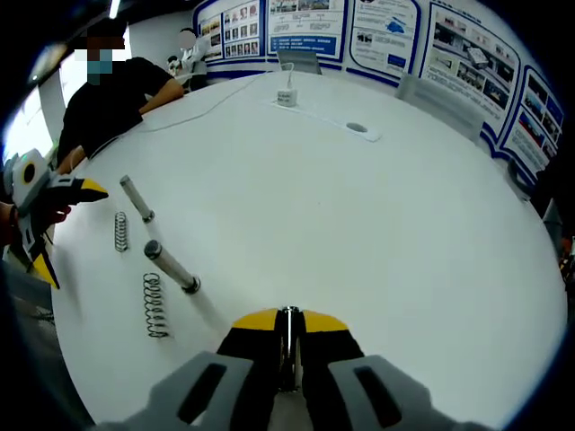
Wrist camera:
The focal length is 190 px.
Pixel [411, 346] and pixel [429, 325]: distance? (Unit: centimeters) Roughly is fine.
3cm
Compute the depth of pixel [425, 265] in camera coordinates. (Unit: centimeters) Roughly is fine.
14cm
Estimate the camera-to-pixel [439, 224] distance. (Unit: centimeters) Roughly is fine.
17cm
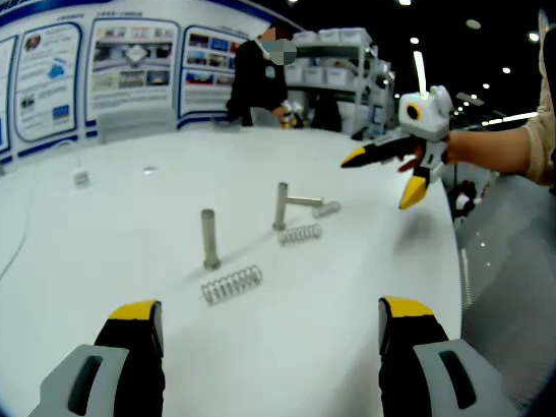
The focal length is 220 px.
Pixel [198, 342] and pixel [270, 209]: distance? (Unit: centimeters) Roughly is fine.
22cm
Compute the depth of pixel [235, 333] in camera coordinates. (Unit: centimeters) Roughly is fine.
14cm
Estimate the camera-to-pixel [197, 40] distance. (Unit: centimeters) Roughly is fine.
176cm
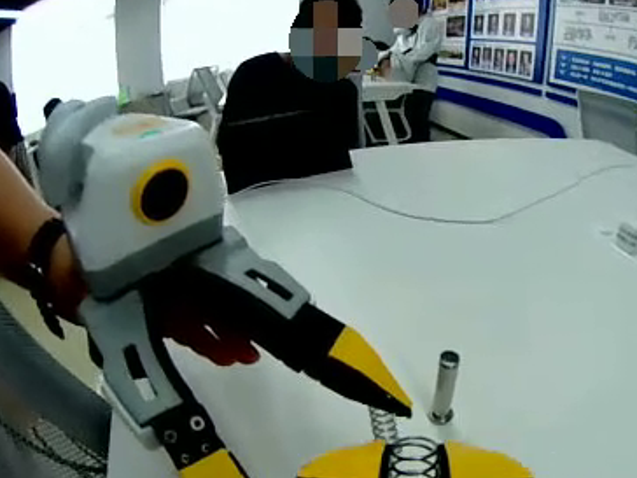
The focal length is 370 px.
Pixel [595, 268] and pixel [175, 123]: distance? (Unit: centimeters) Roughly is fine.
42cm
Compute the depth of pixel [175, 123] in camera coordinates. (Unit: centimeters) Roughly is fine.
15cm
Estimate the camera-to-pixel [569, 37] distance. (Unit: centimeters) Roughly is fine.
196cm
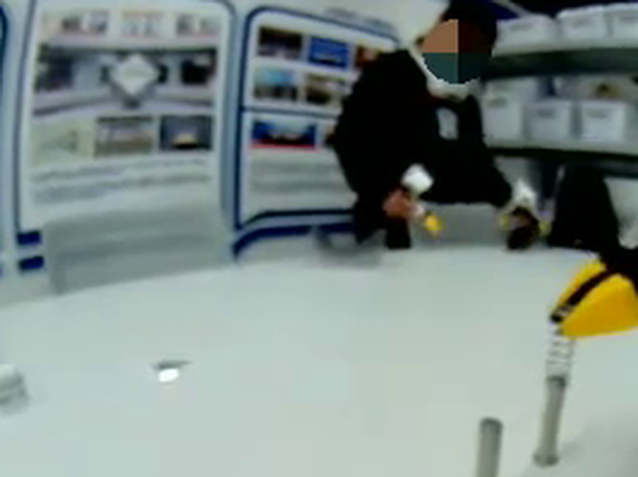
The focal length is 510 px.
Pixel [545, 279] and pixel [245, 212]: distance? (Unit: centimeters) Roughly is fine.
173cm
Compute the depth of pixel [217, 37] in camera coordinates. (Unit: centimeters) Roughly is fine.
230cm
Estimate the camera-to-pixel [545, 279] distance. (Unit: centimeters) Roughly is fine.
99cm
